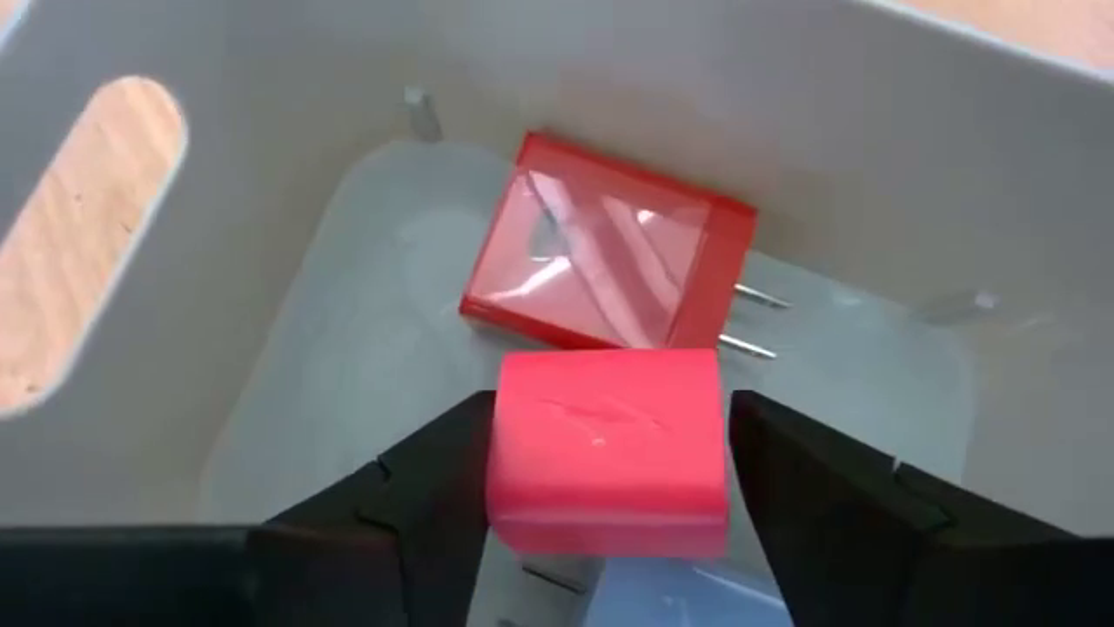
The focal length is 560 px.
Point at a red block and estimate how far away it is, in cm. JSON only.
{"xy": [608, 451], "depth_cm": 8.8}
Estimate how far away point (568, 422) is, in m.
0.09
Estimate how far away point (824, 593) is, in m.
0.07
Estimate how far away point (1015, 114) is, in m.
0.09
